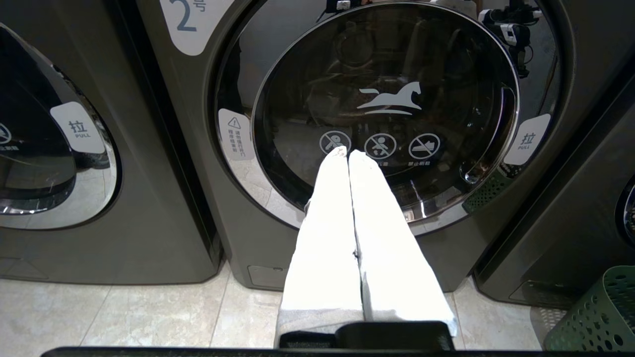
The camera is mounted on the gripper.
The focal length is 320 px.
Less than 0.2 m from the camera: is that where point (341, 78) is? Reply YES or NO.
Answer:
NO.
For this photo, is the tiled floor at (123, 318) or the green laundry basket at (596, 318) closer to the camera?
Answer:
The green laundry basket.
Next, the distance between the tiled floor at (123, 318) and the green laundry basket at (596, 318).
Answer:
1.147 m.
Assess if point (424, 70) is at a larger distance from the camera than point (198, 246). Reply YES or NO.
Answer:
NO.
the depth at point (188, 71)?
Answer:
0.460 m.
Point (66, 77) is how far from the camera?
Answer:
0.479 m.
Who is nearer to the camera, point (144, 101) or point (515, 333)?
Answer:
Point (144, 101).
